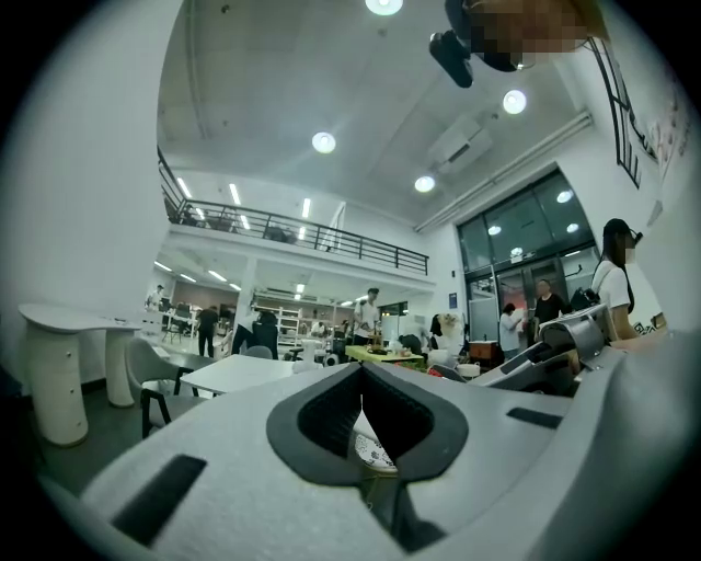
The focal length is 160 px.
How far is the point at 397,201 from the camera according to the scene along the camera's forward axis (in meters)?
5.72

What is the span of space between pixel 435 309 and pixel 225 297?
8009 mm

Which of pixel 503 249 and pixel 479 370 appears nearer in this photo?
pixel 479 370

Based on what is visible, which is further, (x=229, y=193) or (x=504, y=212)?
(x=229, y=193)

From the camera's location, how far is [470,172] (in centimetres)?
392.0

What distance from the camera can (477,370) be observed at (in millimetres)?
2445

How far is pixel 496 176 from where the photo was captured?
3.21 metres

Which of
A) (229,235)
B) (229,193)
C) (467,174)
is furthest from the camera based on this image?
(229,193)

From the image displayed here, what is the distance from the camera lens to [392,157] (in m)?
4.11

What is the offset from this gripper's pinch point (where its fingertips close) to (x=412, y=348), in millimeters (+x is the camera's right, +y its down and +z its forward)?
(1027, 1193, 2681)

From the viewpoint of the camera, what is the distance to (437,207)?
5.40 m

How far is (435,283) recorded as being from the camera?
5.38m

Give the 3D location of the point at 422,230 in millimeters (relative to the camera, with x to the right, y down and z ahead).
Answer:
(2628, -1960, 6097)

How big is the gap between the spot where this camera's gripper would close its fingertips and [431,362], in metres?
3.53

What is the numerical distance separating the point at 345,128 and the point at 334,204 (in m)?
2.81

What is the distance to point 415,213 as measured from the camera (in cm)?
606.8

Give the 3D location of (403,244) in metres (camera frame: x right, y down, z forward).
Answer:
(1.726, -1.272, 5.710)

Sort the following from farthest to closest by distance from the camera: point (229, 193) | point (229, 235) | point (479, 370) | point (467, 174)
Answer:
point (229, 193)
point (467, 174)
point (229, 235)
point (479, 370)

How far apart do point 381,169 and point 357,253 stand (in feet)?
9.10

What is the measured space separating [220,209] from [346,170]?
12.685ft

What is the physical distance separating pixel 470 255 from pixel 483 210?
1497mm

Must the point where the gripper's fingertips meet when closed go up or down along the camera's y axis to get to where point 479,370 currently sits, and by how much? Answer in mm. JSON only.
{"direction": "down", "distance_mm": 1632}

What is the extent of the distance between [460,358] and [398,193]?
213.19 inches

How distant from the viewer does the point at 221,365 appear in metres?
0.79

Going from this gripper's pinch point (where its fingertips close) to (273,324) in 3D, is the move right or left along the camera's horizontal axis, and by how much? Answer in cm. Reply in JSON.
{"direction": "left", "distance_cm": 98.4}

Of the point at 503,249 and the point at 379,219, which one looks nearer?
the point at 503,249

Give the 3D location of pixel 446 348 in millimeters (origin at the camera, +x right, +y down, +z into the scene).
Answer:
(2621, 1979, 4225)
